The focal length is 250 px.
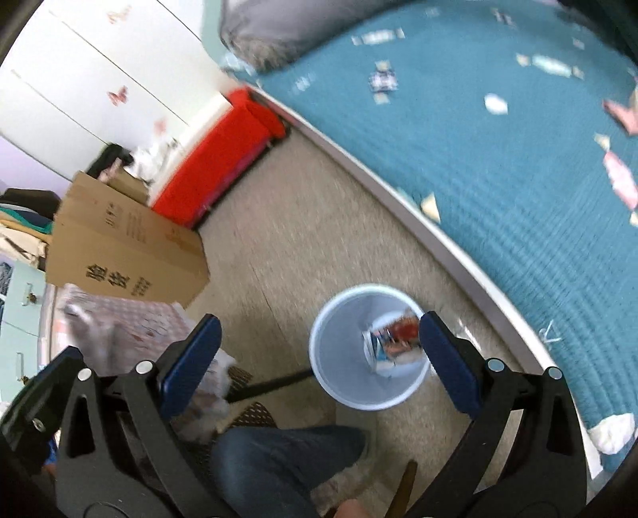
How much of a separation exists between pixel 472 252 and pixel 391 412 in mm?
563

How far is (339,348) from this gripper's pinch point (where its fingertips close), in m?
0.49

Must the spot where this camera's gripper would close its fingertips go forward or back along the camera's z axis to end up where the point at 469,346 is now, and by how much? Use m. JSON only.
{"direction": "back", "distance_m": 0.051}

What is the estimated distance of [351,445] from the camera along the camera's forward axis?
41.5cm

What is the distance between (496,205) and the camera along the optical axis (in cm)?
24.5

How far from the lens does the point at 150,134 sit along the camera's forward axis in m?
1.08

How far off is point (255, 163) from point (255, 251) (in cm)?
55.0

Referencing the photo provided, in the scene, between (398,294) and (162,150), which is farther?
(162,150)

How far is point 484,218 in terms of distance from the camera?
0.820ft

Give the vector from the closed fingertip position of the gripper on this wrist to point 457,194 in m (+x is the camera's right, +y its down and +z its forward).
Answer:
(0.174, -0.103, 0.148)

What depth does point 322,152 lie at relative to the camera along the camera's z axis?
1065 millimetres

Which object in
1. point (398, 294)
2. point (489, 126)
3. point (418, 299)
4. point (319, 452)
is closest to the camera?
point (489, 126)

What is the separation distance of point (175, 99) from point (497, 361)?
5.172 feet

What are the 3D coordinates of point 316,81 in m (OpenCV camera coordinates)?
(-0.012, -0.443, 0.555)

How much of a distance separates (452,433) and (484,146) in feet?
2.29

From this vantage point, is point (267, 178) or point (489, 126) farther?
point (267, 178)

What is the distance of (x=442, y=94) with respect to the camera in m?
0.34

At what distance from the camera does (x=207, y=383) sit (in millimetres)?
300

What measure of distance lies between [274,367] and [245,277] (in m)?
0.41

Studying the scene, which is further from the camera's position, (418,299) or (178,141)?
(178,141)

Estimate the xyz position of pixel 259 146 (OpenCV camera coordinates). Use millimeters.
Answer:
(-317, -516, 1176)

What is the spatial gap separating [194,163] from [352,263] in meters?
0.90

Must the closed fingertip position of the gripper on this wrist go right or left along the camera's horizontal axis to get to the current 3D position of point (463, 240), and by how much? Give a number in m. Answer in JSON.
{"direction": "right", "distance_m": 0.174}

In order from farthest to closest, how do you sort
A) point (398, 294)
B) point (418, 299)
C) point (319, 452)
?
1. point (418, 299)
2. point (398, 294)
3. point (319, 452)

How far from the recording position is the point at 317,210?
0.96 metres

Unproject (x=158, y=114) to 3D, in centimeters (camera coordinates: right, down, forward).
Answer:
(-93.5, -75.2, 103.2)

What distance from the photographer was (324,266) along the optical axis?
0.85 m
